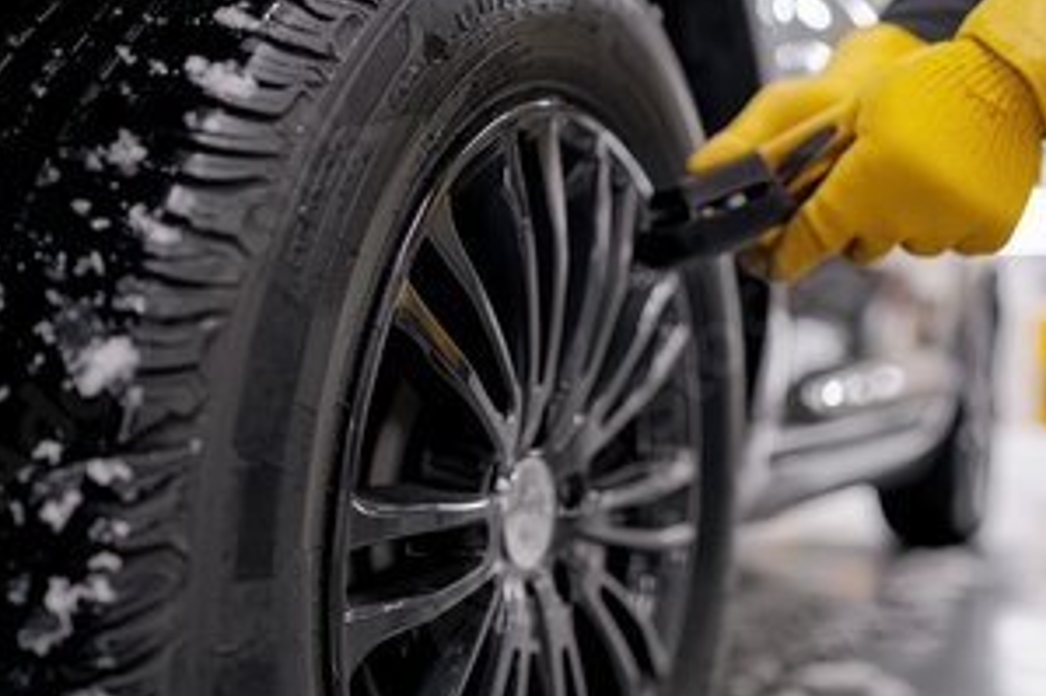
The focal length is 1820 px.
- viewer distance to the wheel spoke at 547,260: 110 cm
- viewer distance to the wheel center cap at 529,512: 107 cm
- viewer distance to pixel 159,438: 80 cm
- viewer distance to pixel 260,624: 83 cm
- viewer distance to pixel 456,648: 101 cm
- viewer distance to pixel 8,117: 84 cm
